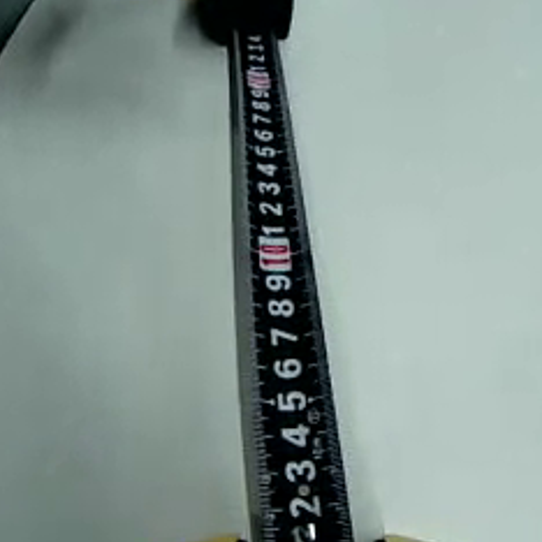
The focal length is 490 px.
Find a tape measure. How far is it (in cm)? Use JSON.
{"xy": [295, 464], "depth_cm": 13.1}
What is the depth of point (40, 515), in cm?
13.4
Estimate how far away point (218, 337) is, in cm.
16.2
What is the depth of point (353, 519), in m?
0.134
